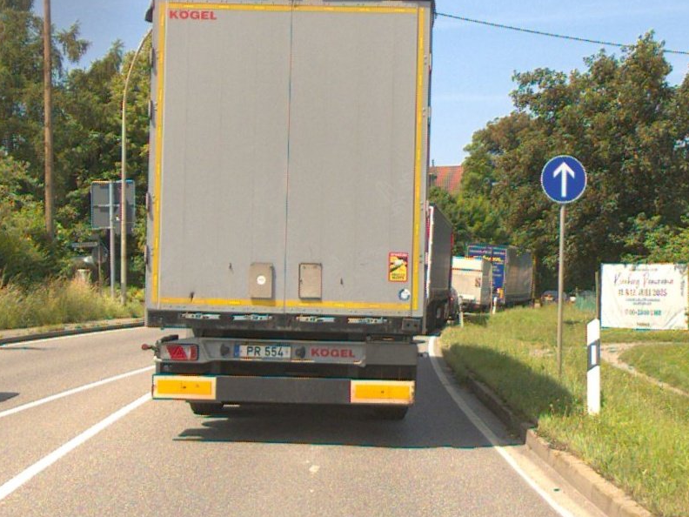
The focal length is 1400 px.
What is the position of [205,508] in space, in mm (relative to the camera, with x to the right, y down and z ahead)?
(-911, 1567, 9199)

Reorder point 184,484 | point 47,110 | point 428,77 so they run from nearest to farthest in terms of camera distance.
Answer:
point 184,484 → point 428,77 → point 47,110

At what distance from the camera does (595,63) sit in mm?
45862

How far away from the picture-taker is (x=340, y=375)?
44.8 ft

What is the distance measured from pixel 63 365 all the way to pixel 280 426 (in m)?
9.38

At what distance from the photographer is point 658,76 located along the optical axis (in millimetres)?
45370

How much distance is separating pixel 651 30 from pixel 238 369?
35085 millimetres

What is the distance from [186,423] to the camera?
14299mm

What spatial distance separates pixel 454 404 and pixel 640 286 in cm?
2345

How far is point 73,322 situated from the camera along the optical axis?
1470 inches

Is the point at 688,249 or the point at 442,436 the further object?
the point at 688,249

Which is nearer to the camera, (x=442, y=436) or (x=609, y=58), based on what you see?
(x=442, y=436)

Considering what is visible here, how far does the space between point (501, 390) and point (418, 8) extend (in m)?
5.43

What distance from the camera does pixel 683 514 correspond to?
8.24m

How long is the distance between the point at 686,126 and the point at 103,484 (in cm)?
3680

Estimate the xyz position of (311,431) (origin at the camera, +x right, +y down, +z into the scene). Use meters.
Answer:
(-0.33, 1.61, 13.75)

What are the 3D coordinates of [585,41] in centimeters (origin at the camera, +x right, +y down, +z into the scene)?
(874, -749, 5109)

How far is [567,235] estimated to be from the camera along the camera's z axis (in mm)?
44471

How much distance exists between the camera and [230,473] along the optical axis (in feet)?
35.4

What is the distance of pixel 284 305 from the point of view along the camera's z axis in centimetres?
1258

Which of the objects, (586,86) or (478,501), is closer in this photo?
(478,501)

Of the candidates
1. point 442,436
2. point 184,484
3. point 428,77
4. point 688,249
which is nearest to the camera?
point 184,484

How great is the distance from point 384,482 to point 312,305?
247 centimetres
